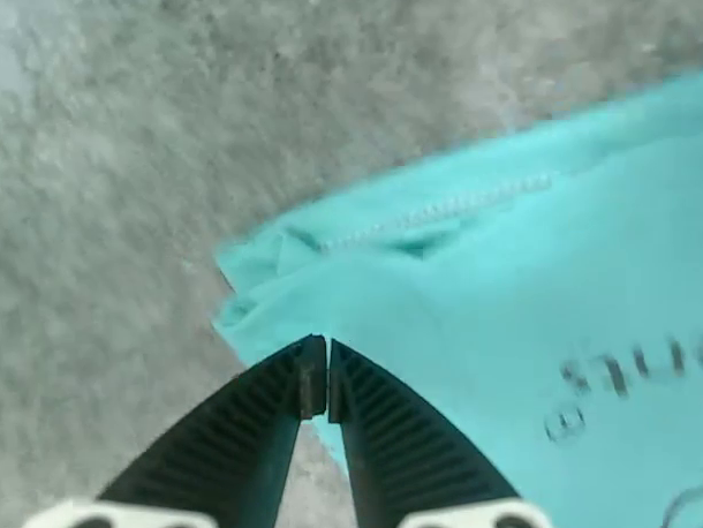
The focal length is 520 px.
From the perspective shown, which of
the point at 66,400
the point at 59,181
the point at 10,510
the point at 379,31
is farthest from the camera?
the point at 10,510

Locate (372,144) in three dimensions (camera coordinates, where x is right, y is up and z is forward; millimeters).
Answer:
(5, 29, 125)

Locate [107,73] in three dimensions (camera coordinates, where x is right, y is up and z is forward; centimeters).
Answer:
(-5.6, 4.4, 12.1)

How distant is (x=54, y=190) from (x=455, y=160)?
4.04 inches

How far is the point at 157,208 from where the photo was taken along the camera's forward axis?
13.8cm

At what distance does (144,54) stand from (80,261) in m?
0.062

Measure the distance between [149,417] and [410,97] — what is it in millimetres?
136

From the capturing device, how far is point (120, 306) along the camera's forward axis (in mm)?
154

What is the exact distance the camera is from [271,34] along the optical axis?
114 mm

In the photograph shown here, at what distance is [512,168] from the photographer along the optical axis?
12.2 cm

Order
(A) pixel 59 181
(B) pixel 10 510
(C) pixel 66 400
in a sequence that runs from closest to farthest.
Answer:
(A) pixel 59 181 → (C) pixel 66 400 → (B) pixel 10 510

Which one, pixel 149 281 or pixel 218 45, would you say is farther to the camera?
pixel 149 281

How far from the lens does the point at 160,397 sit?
0.173m

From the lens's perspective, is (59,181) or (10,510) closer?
(59,181)

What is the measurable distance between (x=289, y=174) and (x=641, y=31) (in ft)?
0.274

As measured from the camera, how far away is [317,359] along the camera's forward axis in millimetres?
124

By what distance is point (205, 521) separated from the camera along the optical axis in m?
0.073

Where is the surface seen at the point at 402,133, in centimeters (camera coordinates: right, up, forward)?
(1.2, 3.1, 12.3)

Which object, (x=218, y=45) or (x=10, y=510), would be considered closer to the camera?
(x=218, y=45)

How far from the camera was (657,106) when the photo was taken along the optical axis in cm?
11.6

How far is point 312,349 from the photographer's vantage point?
0.127m

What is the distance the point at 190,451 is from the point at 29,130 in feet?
0.297
